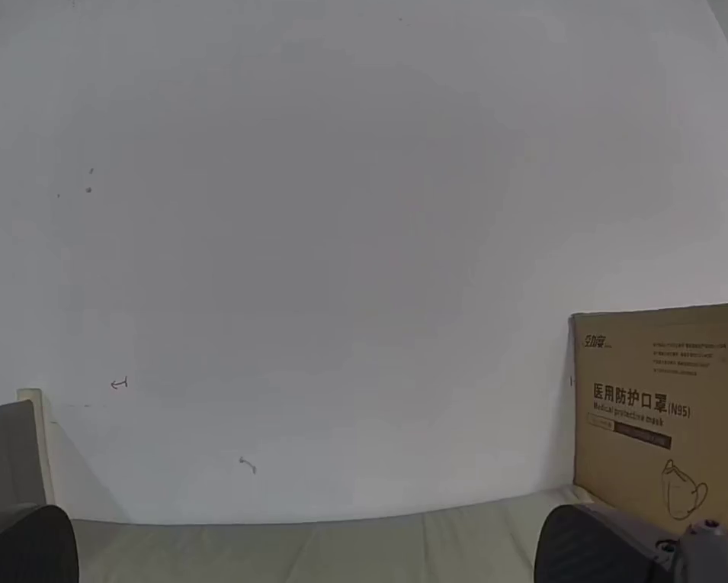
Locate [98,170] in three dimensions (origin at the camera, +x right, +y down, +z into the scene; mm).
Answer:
(-733, -352, 1033)

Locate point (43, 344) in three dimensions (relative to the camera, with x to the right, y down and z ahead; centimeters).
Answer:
(-87.3, 14.0, 96.3)

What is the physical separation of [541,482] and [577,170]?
0.933m

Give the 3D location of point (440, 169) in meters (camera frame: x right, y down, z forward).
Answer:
(0.216, -0.338, 1.168)

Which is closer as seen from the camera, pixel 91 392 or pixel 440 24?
pixel 91 392

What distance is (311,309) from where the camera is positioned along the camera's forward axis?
108.2cm

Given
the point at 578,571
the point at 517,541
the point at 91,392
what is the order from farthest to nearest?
the point at 91,392
the point at 517,541
the point at 578,571

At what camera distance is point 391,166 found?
115.0 cm

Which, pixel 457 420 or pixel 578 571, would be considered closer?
pixel 578 571

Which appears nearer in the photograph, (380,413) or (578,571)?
(578,571)

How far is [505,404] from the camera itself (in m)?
1.130

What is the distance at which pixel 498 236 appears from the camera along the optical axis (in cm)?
117.3

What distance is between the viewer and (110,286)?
1.010 meters

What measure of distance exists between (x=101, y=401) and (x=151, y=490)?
0.276 metres

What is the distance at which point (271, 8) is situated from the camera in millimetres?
1152

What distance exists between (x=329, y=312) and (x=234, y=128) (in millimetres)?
567

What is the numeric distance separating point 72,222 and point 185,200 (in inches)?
13.40

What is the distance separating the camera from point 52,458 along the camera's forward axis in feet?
3.054

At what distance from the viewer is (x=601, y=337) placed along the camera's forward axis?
1038mm

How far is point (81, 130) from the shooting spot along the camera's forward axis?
3.393 feet

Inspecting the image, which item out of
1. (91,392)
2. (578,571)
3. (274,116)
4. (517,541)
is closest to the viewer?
(578,571)

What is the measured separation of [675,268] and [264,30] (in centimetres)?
152.1

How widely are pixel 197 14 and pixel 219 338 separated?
3.316ft
